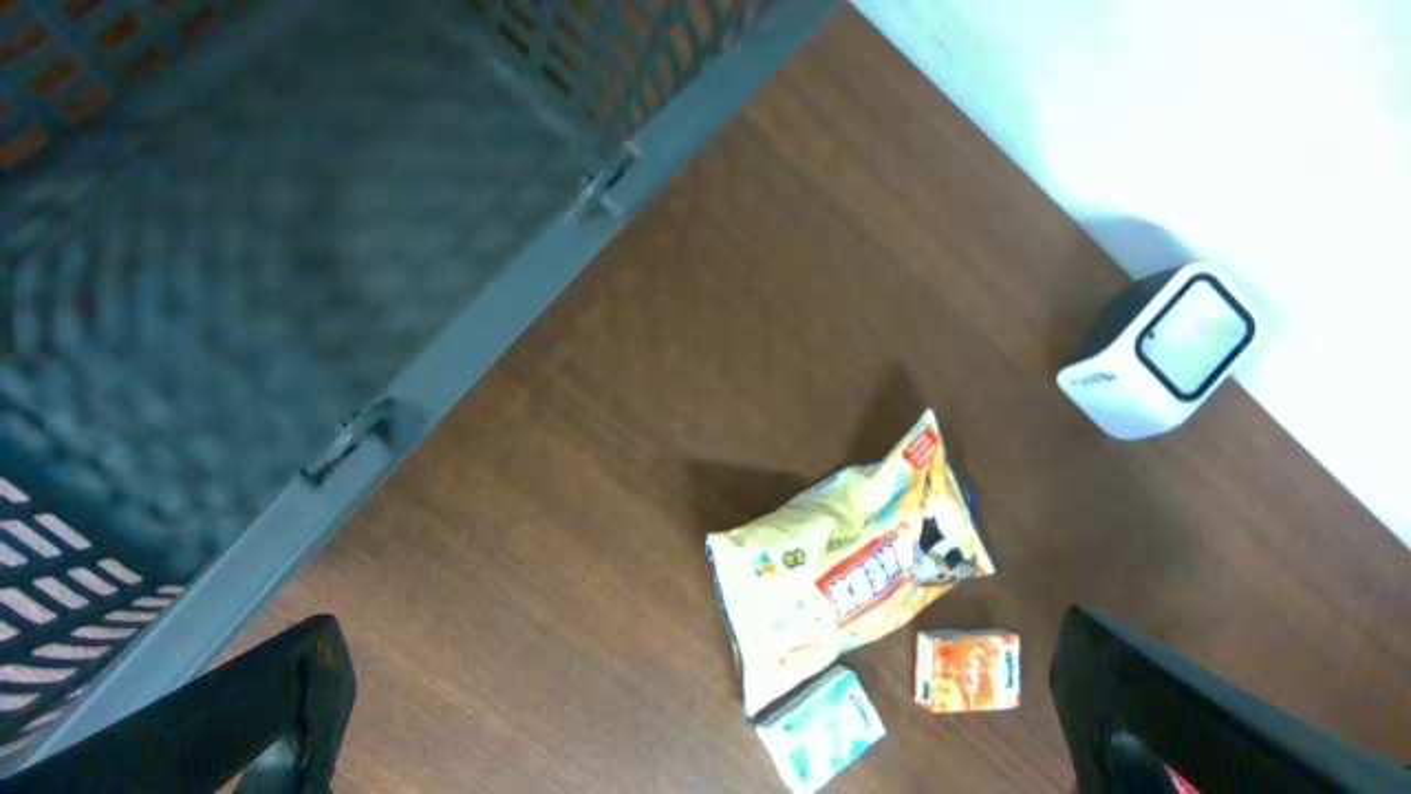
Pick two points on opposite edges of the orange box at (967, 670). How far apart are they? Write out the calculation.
Physical size ≈ 5.7 cm
Edge pixels: (967, 631), (967, 711)
Apparent size = 711 - 631 = 80 px
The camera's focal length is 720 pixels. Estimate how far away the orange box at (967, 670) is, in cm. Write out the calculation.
Depth = focal length · physical size / apparent size = 720 · 5.7 / 80 = 51.3 cm
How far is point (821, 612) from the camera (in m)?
0.464
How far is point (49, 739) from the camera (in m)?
0.156
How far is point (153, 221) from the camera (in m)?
0.395
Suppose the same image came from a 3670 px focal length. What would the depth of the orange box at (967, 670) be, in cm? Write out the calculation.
Depth = focal length · physical size / apparent size = 3670 · 5.7 / 80 = 261.5 cm
